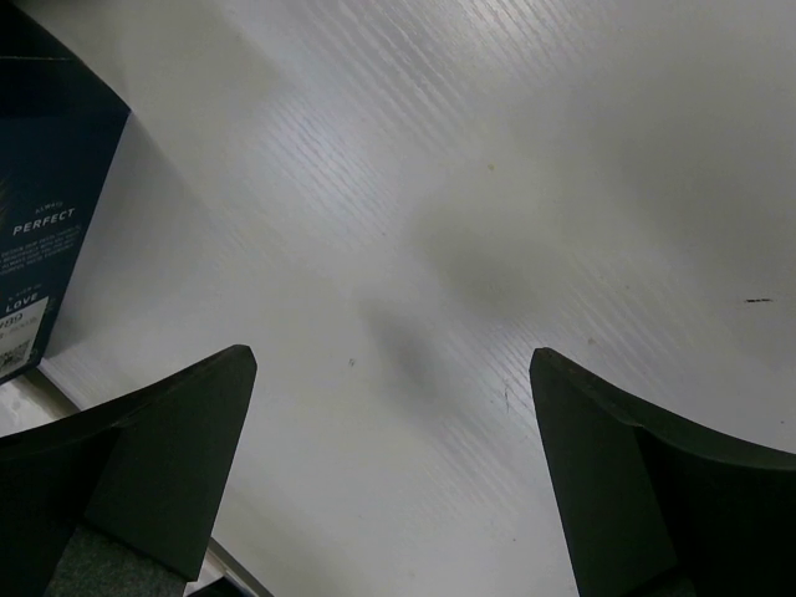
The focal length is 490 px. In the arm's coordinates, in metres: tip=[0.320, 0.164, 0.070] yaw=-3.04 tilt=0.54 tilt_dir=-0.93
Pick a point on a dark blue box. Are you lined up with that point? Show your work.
Dark blue box: pixel (62, 118)
Where the gripper would land: (436, 289)
Gap right in the picture: about -0.139 m
Gap up in the picture: about 0.065 m
Picture right, in the arm's axes = (cos(yaw), sin(yaw)) = (cos(-3.04), sin(-3.04)) = (-0.995, -0.101)
Picture up, in the arm's axes = (-sin(yaw), cos(yaw)) = (0.101, -0.995)
Move = gap right * picture right + gap up * picture up = -0.139 * (-0.995, -0.101) + 0.065 * (0.101, -0.995) = (0.145, -0.051) m
Goal = tip + move = (0.320, 0.164) + (0.145, -0.051) = (0.465, 0.113) m
Distance to move = sqrt(0.145^2 + (-0.051)^2) = 0.154 m
Lined up (within 0.02 m)? 0.154 >= 0.02, so no
